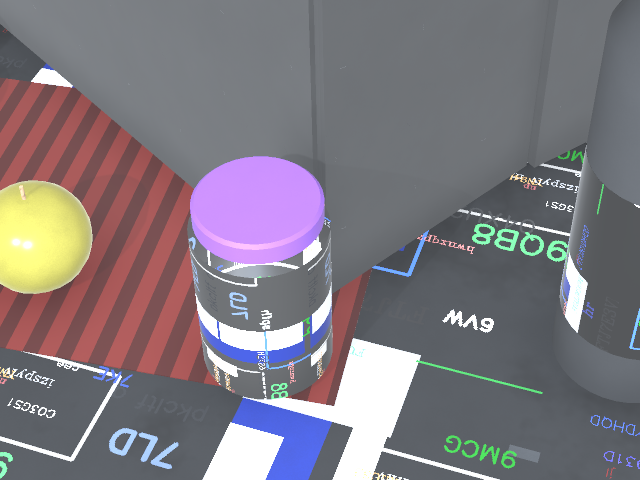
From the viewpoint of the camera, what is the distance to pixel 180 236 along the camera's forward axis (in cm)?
82.7

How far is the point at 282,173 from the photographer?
675 mm

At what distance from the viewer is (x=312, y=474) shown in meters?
0.694

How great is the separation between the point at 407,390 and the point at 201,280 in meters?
0.148

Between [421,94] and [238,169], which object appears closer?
[238,169]

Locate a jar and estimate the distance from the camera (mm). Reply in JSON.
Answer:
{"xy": [262, 276], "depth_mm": 648}

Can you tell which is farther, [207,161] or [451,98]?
[207,161]

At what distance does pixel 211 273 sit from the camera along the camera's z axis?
0.658m

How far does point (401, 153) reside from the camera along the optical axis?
0.753m

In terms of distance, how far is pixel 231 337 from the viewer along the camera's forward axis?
27.10 inches

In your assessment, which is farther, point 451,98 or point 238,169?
point 451,98

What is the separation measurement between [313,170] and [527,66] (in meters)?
0.177

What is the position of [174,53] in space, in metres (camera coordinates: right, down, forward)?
(-0.092, -0.118, 0.779)

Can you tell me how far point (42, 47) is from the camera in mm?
953

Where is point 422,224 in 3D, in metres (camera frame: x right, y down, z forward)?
(0.068, -0.010, 0.817)

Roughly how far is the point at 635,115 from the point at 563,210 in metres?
0.255

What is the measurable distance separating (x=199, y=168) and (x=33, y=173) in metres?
0.127

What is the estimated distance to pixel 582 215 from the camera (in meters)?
0.664
